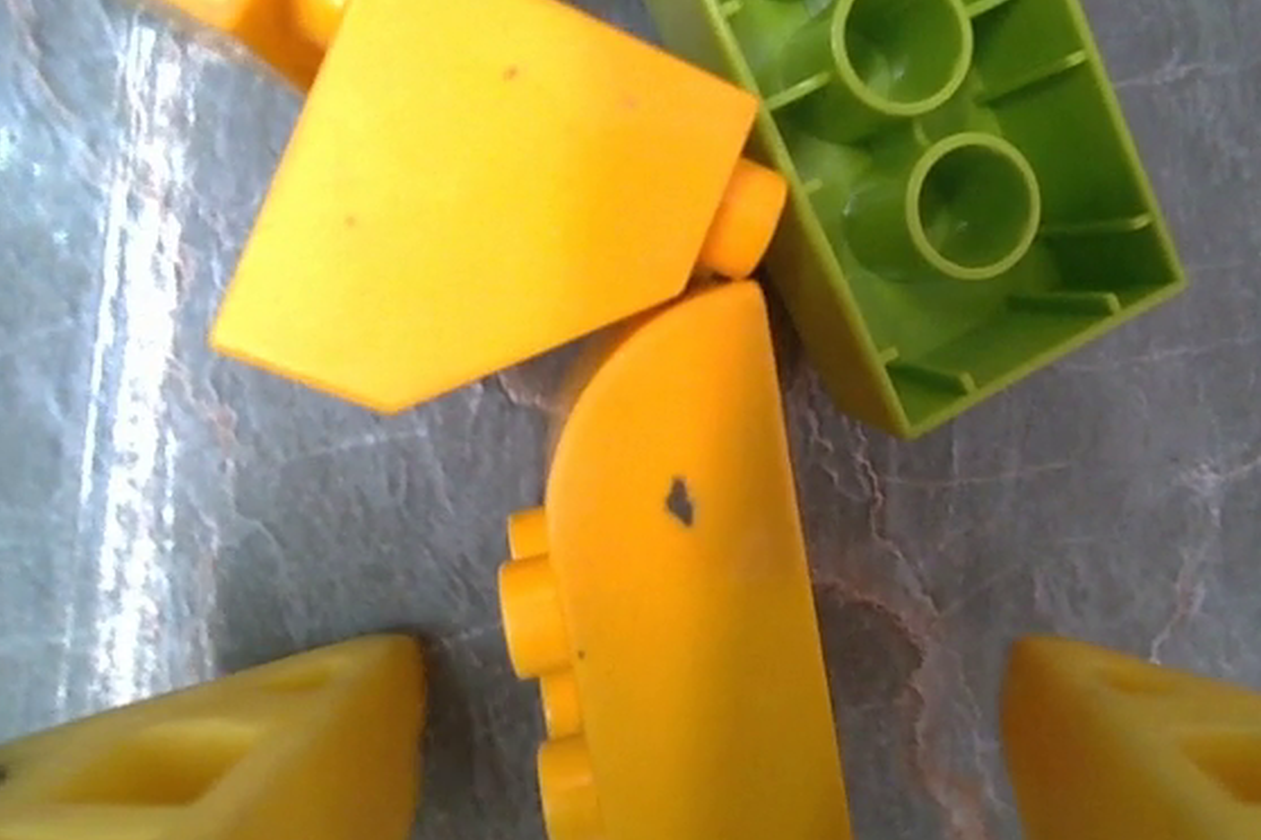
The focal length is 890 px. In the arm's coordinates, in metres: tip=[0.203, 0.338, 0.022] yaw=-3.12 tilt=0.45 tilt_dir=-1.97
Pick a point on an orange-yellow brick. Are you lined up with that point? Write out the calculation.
Orange-yellow brick: pixel (683, 601)
Going straight down, the gripper lands at: (717, 677)
Offset right in the picture ≈ -0.008 m
Offset up in the picture ≈ 0.017 m
Picture right, in the arm's axes = (cos(yaw), sin(yaw)) = (cos(-3.12), sin(-3.12)) = (-1.000, -0.022)
Picture up, in the arm's axes = (-sin(yaw), cos(yaw)) = (0.022, -1.000)
Move = offset right * picture right + offset up * picture up = -0.008 * (-1.000, -0.022) + 0.017 * (0.022, -1.000) = (0.008, -0.017) m
Goal = tip + move = (0.203, 0.338) + (0.008, -0.017) = (0.211, 0.321) m
Distance to move = sqrt(0.008^2 + (-0.017)^2) = 0.019 m
Lined up (within 0.02 m)? 0.019 < 0.02, so yes
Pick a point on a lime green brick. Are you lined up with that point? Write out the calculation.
Lime green brick: pixel (909, 82)
Going straight down, the gripper lands at: (717, 677)
Offset right in the picture ≈ 0.016 m
Offset up in the picture ≈ 0.062 m
Picture right, in the arm's axes = (cos(yaw), sin(yaw)) = (cos(-3.12), sin(-3.12)) = (-1.000, -0.022)
Picture up, in the arm's axes = (-sin(yaw), cos(yaw)) = (0.022, -1.000)
Move = offset right * picture right + offset up * picture up = 0.016 * (-1.000, -0.022) + 0.062 * (0.022, -1.000) = (-0.015, -0.062) m
Goal = tip + move = (0.203, 0.338) + (-0.015, -0.062) = (0.188, 0.276) m
Distance to move = sqrt((-0.015)^2 + (-0.062)^2) = 0.064 m
Lined up (within 0.02 m)? 0.064 >= 0.02, so no
